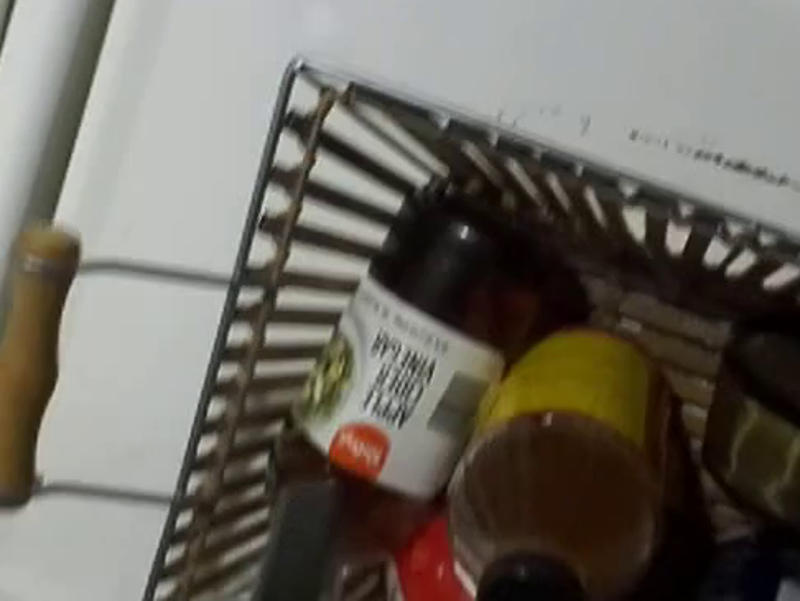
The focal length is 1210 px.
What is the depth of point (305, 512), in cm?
15.1
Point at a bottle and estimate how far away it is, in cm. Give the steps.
Location: (562, 473)
Edge pixels: (451, 490), (664, 495)
Span in pixels = √((664 - 451)² + (495 - 490)²) = 213 px
True span ≈ 6.6 cm
Distance from the camera = focal length · true span / span in pixels = 1210 · 6.6 / 213 = 37.5 cm
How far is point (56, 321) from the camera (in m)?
0.56
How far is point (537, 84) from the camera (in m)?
0.49
